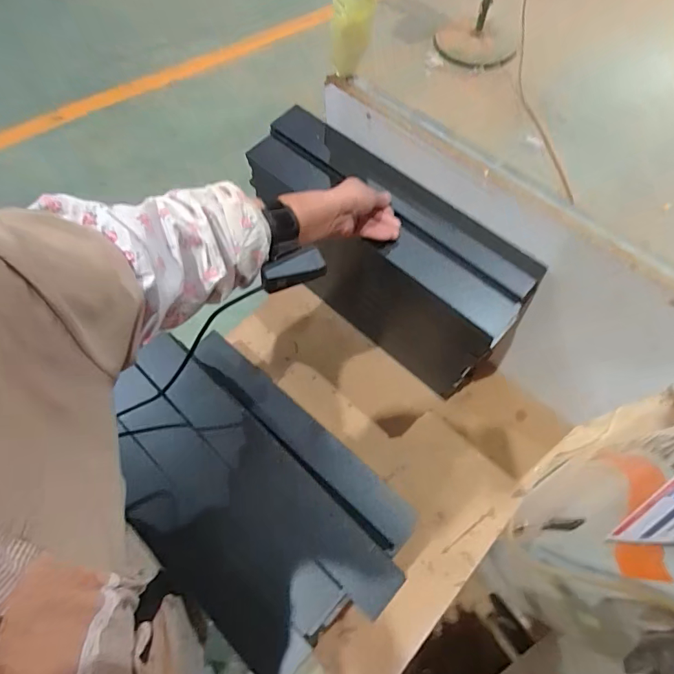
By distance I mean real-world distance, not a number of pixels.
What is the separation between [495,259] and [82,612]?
54.7 cm

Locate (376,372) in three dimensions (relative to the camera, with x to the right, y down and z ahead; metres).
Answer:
(0.076, 0.069, 0.820)

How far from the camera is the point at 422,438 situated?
0.77 m

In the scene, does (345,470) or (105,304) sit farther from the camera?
(345,470)

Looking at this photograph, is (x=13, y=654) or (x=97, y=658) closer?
(x=13, y=654)

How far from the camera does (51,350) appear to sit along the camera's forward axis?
0.26 meters

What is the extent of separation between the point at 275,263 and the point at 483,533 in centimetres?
56.3

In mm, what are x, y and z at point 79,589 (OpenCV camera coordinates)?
(-143, 140, 236)

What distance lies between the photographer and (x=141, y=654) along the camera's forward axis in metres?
0.28

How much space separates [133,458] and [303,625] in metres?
0.28

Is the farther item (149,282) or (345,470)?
(345,470)

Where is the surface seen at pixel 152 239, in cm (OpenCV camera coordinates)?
(-15.8, -8.4, 36.4)

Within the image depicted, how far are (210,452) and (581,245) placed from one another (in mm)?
525

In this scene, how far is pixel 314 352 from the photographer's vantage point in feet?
2.76

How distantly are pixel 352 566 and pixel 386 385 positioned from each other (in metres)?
0.37

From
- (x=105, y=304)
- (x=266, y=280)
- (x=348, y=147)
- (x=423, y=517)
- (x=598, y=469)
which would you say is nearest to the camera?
(x=105, y=304)

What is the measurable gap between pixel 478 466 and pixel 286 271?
0.51 metres

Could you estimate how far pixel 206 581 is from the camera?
49.1cm

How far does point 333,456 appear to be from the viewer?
2.171ft

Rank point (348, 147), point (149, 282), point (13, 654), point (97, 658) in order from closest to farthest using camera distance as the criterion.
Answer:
point (13, 654)
point (97, 658)
point (149, 282)
point (348, 147)

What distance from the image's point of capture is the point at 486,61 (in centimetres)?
214.3

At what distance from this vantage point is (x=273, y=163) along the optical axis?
669 mm

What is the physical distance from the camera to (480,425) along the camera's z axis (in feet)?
2.56
